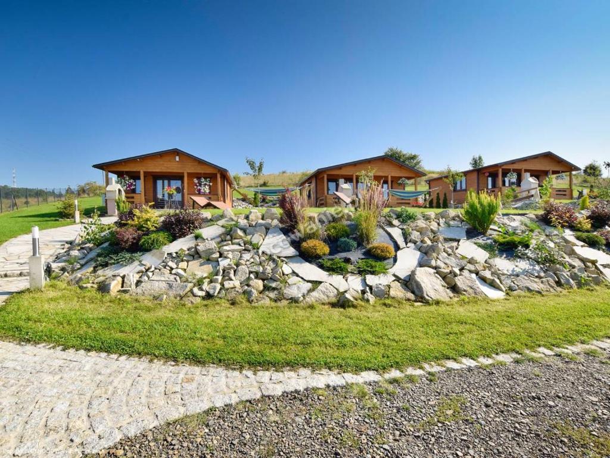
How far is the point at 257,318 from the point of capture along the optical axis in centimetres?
367

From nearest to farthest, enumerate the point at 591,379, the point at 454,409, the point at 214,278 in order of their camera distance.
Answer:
1. the point at 454,409
2. the point at 591,379
3. the point at 214,278

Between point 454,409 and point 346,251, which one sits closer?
point 454,409

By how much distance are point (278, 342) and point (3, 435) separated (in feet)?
6.92

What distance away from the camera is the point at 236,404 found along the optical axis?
204 centimetres

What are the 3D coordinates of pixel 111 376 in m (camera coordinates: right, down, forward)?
(-1.75, 1.33, 2.37)

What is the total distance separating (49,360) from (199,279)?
2285mm

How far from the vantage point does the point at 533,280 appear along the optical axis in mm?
5211

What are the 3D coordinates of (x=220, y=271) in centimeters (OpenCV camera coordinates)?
(-158, 79, 491)

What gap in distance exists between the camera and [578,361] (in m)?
2.70

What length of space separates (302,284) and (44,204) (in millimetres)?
25915

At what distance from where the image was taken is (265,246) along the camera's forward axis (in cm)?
564

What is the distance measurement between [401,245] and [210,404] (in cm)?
496

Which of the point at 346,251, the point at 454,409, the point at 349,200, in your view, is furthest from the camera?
the point at 349,200

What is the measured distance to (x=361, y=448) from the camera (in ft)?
5.37

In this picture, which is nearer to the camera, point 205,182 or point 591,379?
point 591,379

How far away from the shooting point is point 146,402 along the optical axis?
204 cm

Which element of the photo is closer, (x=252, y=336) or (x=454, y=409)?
(x=454, y=409)

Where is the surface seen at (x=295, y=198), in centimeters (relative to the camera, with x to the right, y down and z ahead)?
(-22, -71, 618)

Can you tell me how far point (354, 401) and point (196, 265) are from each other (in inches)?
158

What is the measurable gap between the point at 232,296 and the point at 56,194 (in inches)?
1190

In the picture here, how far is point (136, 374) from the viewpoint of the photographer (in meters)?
2.41

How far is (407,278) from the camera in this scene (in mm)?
4945
